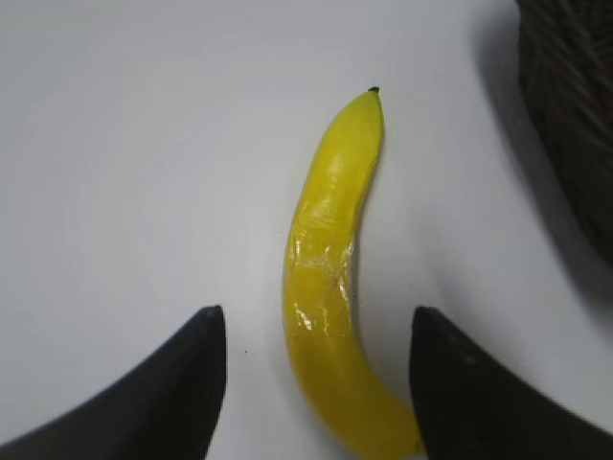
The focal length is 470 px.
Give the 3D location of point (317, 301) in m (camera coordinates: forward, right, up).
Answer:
(0.231, 0.005, -0.043)

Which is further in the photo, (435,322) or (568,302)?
(568,302)

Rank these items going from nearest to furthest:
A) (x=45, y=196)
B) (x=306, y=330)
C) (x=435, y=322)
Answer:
(x=435, y=322) < (x=306, y=330) < (x=45, y=196)

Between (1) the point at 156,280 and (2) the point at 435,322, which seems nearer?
(2) the point at 435,322

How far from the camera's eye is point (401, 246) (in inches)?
10.54

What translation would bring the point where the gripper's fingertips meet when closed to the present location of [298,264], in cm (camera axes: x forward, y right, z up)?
(11.8, -0.7, 1.0)

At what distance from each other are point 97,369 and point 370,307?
0.15 metres

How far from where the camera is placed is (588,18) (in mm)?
280

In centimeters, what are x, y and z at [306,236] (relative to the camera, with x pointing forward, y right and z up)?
(24.1, 0.0, -1.1)

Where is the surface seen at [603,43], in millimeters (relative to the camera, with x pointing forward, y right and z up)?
(274, 172, 99)

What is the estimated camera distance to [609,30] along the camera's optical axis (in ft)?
0.90

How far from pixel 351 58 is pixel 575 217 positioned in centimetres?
15.8

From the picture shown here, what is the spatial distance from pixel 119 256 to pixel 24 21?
16.1cm

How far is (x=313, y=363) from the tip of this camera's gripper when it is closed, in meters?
0.11

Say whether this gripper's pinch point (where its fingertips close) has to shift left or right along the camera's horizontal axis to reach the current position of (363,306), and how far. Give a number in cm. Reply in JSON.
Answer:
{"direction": "right", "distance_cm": 2.9}

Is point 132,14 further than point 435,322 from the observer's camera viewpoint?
Yes

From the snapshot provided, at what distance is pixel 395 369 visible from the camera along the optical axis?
0.836ft

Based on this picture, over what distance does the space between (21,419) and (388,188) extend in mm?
235

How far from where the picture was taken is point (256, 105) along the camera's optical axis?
0.28m

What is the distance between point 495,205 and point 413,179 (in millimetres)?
49

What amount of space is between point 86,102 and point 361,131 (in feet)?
0.54

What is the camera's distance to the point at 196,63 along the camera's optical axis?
0.949 feet

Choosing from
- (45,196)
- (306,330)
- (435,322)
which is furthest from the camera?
(45,196)

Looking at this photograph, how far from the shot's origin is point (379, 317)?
260 mm

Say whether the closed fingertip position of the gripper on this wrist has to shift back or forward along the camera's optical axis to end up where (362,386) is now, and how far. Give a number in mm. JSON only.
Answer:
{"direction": "forward", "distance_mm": 102}

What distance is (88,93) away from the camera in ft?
0.94

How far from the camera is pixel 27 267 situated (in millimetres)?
265
